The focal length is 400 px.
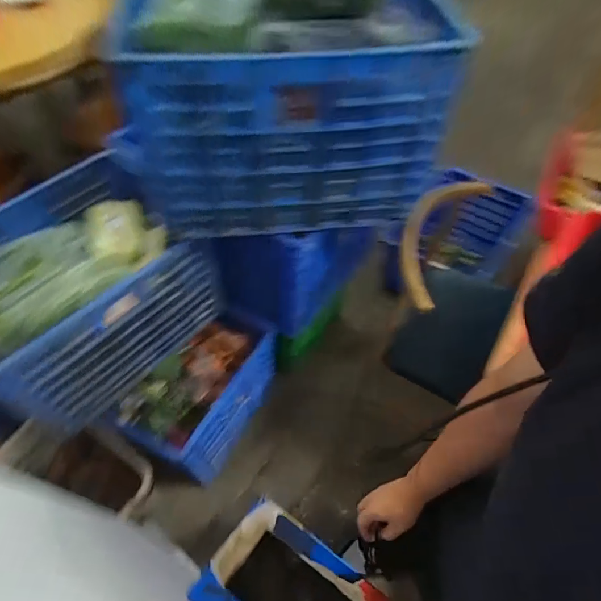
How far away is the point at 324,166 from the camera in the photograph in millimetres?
780

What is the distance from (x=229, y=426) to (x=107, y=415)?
1.195ft

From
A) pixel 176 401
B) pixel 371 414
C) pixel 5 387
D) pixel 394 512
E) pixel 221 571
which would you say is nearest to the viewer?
pixel 394 512

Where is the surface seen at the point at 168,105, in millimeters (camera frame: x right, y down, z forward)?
(-213, -311, 671)

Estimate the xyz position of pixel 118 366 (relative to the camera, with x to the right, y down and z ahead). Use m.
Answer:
(-0.462, 0.169, 0.988)

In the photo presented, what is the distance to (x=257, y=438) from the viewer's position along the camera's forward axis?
4.597 feet

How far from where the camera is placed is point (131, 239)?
1054mm

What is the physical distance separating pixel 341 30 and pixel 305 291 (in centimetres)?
57.5

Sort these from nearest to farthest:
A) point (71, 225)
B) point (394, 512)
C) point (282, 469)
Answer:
point (394, 512), point (71, 225), point (282, 469)

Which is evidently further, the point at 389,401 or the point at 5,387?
the point at 389,401

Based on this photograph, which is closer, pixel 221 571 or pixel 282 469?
pixel 221 571

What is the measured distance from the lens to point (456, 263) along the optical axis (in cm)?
178.8

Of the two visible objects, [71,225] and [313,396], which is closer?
[71,225]

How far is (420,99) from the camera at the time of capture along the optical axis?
28.15 inches

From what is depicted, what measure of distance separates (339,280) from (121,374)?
63.7cm

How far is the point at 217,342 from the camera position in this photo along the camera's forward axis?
1.284 metres

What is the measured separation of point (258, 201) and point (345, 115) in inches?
8.96

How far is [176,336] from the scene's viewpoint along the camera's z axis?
44.43 inches

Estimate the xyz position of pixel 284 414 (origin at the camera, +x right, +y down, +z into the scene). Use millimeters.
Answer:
(-61, 432, 1473)

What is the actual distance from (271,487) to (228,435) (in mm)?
324

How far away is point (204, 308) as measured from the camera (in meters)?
1.129

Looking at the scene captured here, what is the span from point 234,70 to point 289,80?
0.087m

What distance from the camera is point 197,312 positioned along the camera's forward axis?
112.3 cm
